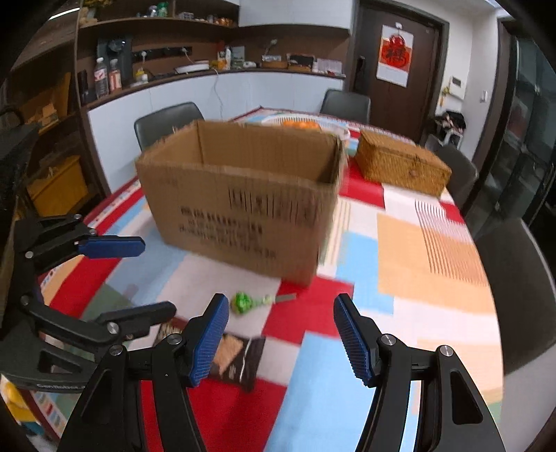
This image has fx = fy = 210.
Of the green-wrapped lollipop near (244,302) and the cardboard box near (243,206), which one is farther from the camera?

The green-wrapped lollipop.

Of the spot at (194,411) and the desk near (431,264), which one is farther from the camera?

The desk near (431,264).

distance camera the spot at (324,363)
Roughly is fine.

I'd say 20 centimetres.

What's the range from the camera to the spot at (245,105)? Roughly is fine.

Approximately 176 centimetres.

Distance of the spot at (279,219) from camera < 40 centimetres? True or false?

True.

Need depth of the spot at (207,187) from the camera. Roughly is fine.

Depth: 19 centimetres.

